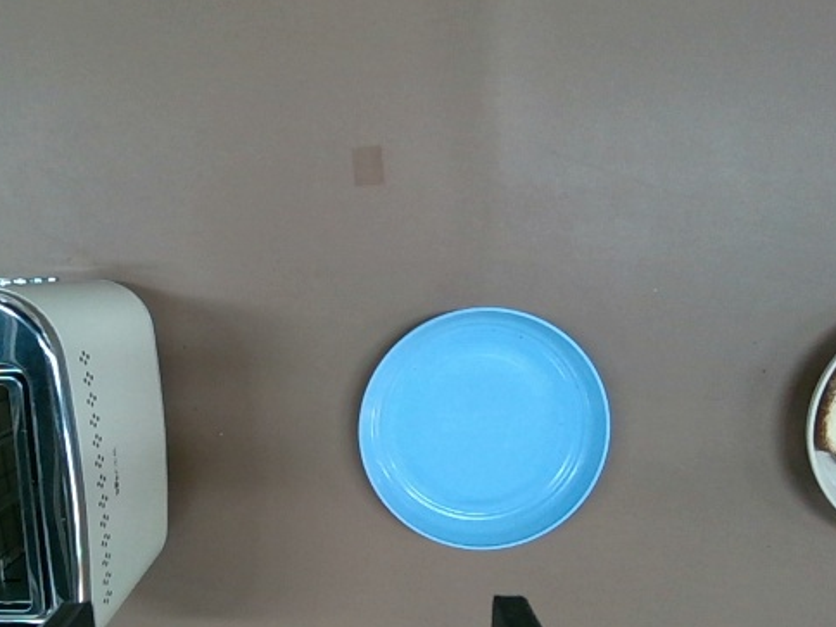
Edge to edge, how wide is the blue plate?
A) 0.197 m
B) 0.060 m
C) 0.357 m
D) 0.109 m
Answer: A) 0.197 m
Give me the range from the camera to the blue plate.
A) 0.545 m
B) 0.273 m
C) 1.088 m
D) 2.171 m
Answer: A) 0.545 m
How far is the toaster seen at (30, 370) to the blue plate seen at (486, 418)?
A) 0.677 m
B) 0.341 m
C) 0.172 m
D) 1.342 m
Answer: B) 0.341 m
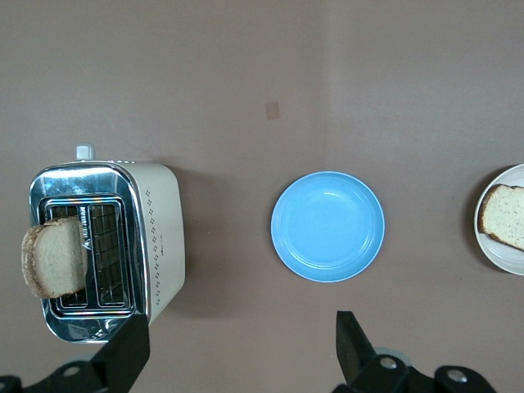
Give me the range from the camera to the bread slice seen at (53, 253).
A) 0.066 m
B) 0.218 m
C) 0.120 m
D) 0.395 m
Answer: D) 0.395 m
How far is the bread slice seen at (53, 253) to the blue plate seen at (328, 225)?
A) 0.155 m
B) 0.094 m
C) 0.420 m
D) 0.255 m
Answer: C) 0.420 m
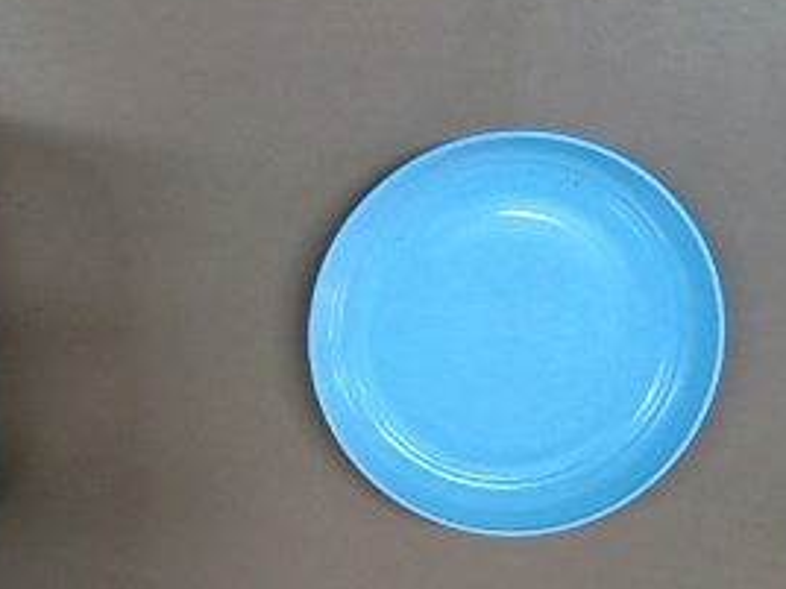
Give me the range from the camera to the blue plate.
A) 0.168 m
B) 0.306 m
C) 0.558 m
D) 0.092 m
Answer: C) 0.558 m
